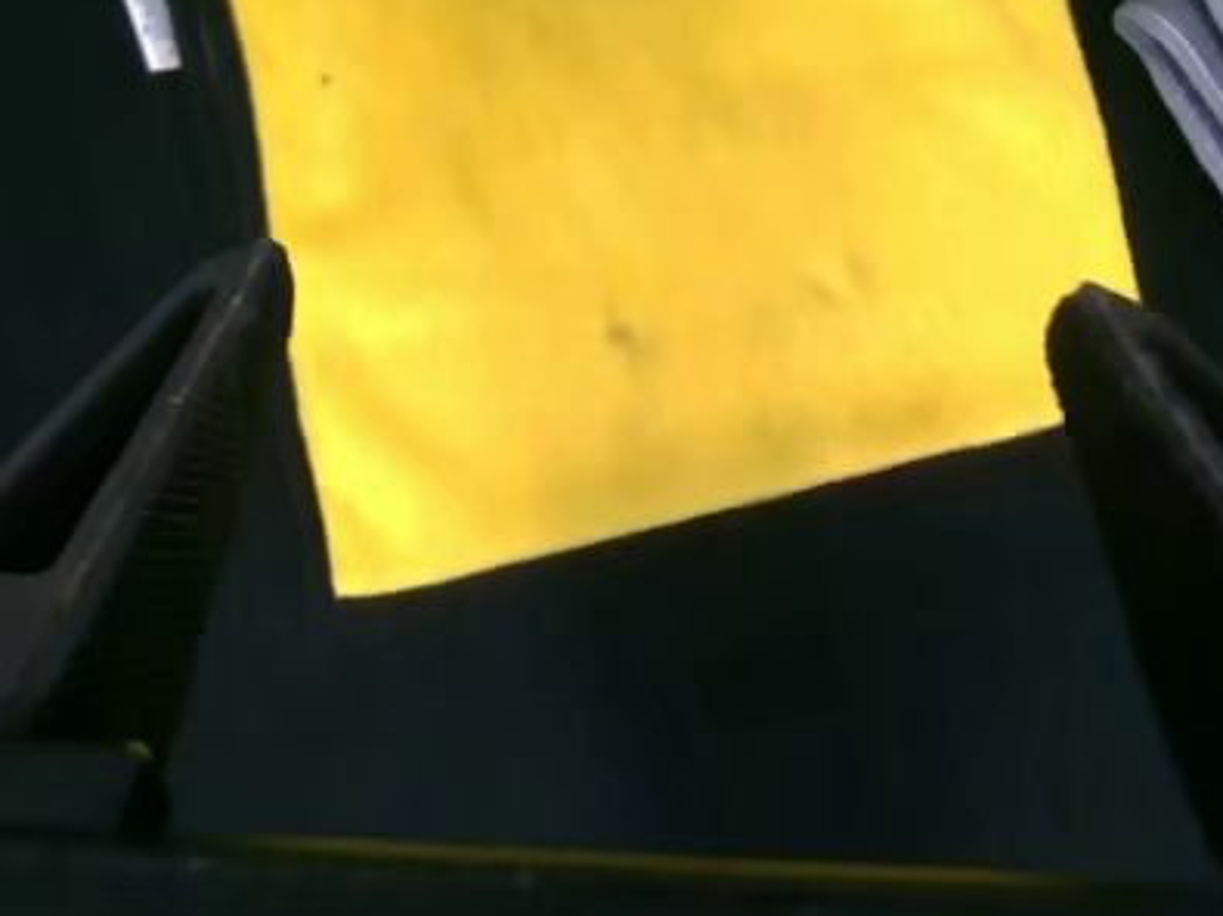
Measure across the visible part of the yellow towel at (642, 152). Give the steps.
Actual size ≈ 26.8 cm
Edges: (274, 221), (1078, 71)
Size in pixels = sqrt((1078 - 274)^2 + (221 - 71)^2) = 818 px
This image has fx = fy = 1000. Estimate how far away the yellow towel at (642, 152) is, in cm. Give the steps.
Distance = focal length * actual size / size in pixels = 1000 * 26.8 / 818 = 32.8 cm
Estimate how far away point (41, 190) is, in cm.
30.4
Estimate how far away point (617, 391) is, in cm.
32.1
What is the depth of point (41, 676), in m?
0.067
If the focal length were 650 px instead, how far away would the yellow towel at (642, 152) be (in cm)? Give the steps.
Distance = focal length * actual size / size in pixels = 650 * 26.8 / 818 = 21.3 cm
